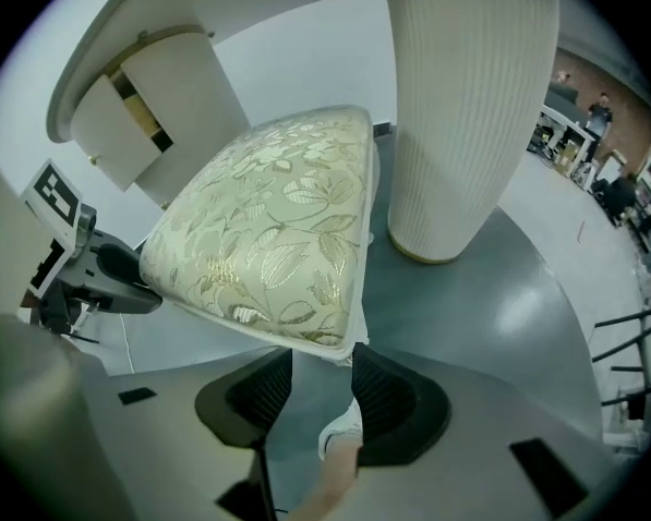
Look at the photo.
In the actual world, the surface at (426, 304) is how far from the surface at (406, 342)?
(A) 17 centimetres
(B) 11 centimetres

B

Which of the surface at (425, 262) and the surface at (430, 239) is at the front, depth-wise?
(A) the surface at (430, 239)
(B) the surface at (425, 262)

A

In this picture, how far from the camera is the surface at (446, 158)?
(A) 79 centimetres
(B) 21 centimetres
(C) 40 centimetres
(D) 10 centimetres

B

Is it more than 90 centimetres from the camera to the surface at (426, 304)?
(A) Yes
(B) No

B

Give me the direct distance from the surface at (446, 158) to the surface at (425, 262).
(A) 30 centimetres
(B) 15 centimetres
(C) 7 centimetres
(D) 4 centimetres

A

